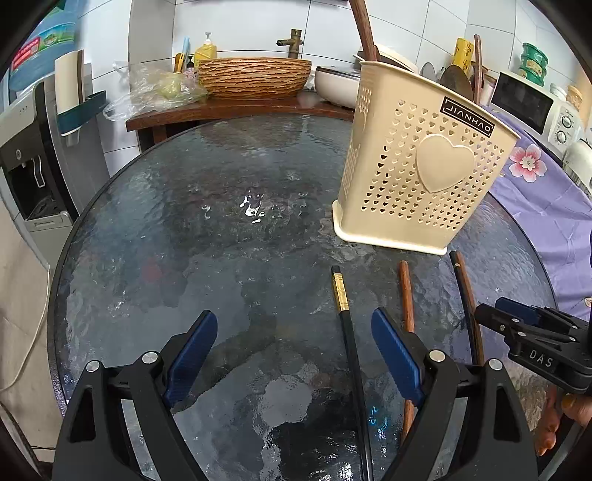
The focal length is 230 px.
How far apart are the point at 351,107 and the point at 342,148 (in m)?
0.365

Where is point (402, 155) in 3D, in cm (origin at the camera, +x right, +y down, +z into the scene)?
(7.7, -6.7, 14.0)

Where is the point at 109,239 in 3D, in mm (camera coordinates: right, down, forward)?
(-194, -10, 178)

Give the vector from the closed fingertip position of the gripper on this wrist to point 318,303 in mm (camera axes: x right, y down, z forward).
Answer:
(17, 6, 34)

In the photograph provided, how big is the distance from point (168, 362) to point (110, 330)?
110mm

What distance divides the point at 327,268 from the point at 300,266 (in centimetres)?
2.2

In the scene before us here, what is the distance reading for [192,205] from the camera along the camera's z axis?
0.225 metres

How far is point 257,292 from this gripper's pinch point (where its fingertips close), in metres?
0.045

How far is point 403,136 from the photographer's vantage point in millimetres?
129

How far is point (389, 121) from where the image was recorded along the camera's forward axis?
4.82 inches

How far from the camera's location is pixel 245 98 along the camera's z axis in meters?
0.559

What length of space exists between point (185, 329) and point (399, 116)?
203 mm

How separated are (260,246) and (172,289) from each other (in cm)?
8.3

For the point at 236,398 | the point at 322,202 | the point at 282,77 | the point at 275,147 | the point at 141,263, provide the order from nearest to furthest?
1. the point at 236,398
2. the point at 141,263
3. the point at 322,202
4. the point at 275,147
5. the point at 282,77

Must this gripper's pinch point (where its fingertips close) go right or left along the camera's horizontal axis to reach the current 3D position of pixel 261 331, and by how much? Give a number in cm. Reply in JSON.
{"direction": "left", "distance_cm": 2.3}

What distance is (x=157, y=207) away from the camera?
21.7 centimetres

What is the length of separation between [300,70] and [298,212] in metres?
0.590

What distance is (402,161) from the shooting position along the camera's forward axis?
143mm

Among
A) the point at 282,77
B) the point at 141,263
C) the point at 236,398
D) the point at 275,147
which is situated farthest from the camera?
the point at 282,77

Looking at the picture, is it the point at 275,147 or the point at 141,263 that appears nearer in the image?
the point at 141,263

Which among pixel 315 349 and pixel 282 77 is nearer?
pixel 315 349

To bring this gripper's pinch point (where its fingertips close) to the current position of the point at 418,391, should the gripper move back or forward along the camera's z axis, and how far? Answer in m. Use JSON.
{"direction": "back", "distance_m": 0.072}

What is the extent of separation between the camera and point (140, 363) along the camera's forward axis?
61 millimetres

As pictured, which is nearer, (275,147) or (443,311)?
(443,311)

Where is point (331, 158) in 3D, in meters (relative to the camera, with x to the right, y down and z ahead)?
(0.057, -0.144, 0.337)

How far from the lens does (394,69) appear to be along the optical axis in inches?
3.68

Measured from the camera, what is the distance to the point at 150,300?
147 millimetres
